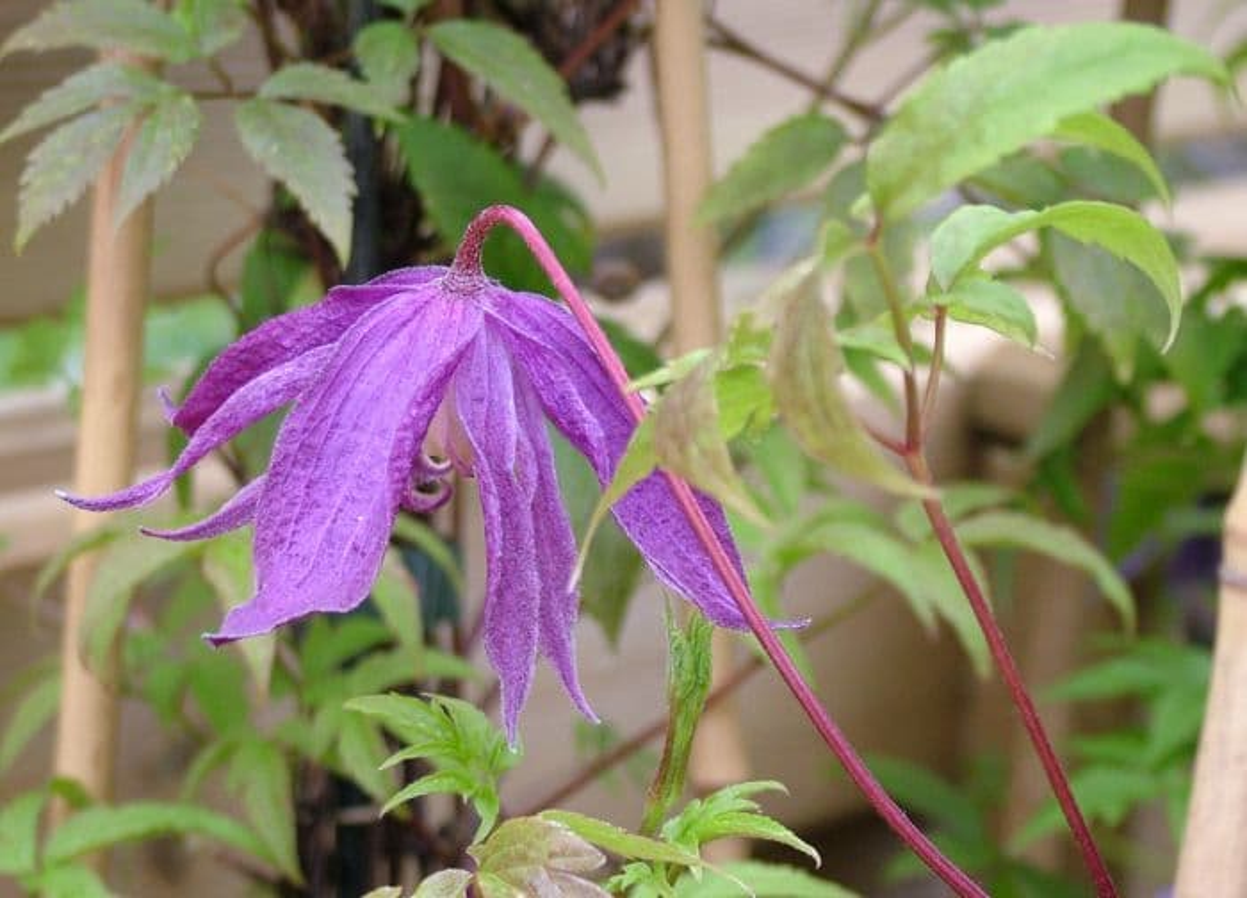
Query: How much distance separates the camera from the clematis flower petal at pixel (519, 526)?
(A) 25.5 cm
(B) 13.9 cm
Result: (A)
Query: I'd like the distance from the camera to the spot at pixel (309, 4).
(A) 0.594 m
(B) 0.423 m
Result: (B)
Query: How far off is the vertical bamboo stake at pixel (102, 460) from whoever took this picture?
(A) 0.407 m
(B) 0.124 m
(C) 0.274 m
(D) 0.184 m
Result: (A)
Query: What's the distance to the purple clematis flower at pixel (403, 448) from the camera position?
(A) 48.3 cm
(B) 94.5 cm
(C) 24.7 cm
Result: (C)
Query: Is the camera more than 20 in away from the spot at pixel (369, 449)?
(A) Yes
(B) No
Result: (B)
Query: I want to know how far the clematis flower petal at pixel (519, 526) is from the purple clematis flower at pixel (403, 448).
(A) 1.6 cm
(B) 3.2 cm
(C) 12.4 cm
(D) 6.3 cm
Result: (A)
